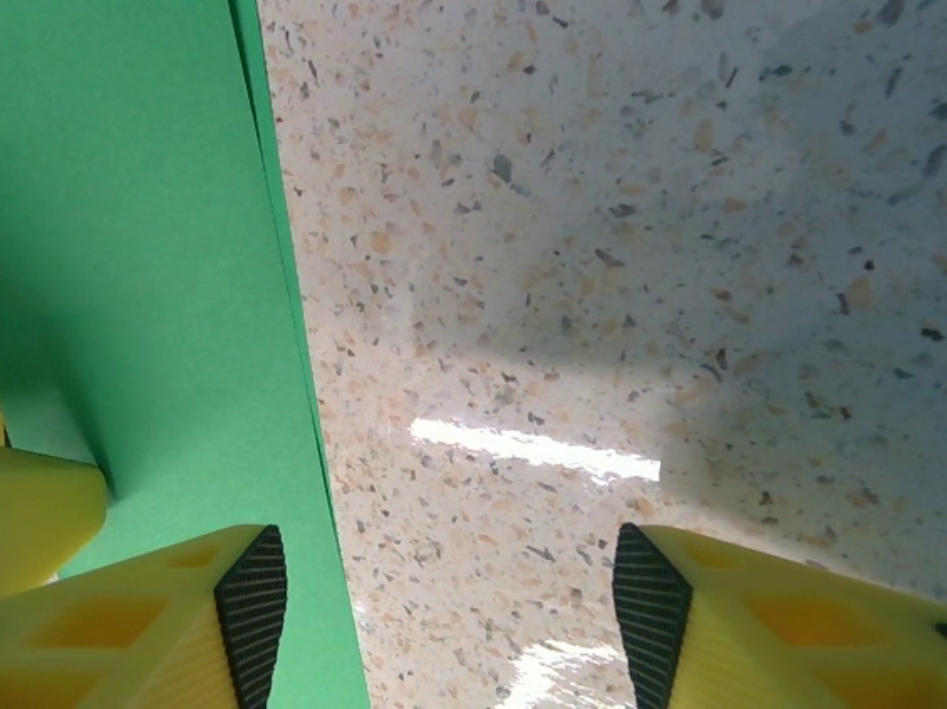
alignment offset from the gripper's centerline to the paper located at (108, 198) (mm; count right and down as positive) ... (-72, -33)
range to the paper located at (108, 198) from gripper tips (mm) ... 104
